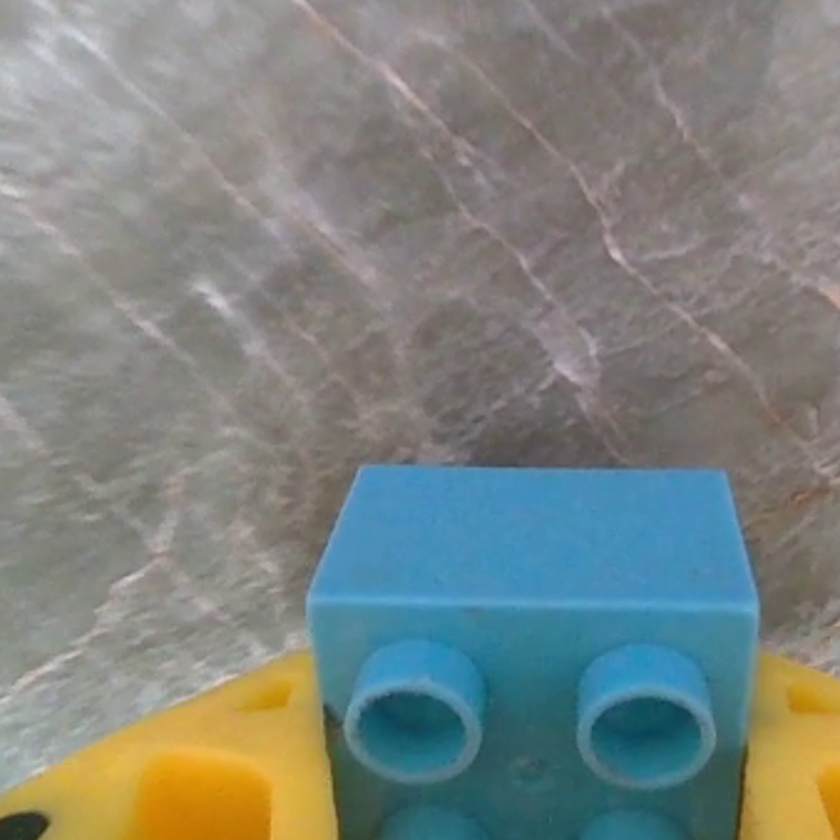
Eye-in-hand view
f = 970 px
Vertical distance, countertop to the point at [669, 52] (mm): 0
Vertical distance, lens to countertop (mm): 90
